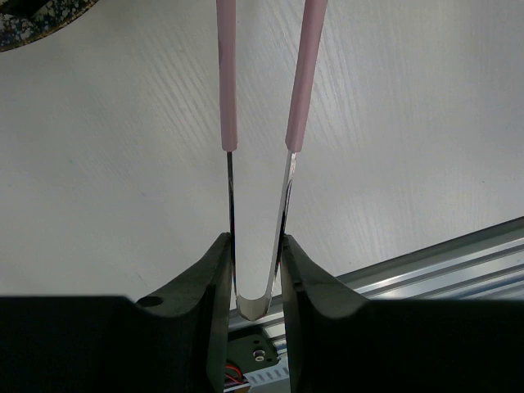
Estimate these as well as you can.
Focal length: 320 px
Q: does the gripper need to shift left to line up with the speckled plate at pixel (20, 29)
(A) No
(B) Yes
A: B
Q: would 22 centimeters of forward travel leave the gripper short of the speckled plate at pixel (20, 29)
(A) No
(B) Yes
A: A
